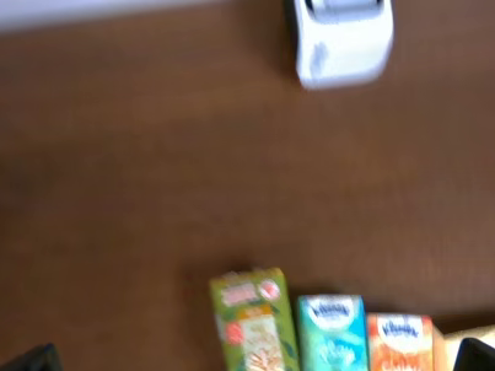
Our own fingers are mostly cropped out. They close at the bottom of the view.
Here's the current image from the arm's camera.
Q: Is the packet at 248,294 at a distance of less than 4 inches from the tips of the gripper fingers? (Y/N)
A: N.
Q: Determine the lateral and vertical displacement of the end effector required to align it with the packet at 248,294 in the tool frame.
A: Left 0.3 inches, then down 4.1 inches.
